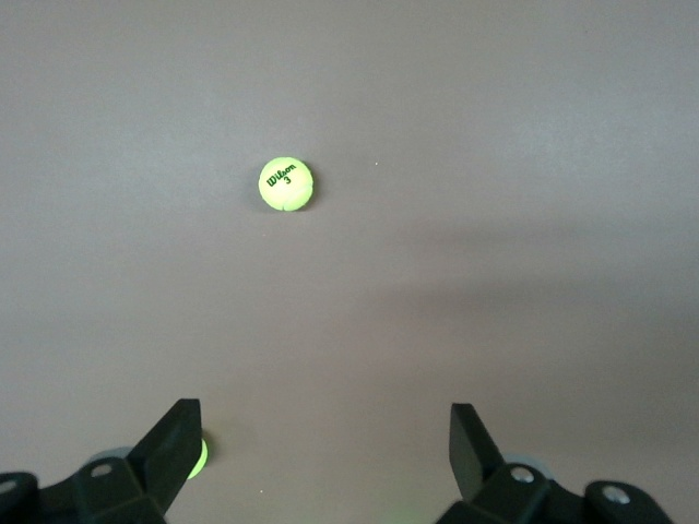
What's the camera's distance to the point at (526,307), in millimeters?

About 617 mm.

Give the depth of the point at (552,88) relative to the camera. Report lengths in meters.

About 0.564 m.

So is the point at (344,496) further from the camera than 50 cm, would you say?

Yes.

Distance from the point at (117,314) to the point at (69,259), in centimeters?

About 10.1 cm.

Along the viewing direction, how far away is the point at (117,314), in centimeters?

About 60.8 cm.

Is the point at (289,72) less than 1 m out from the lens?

Yes.

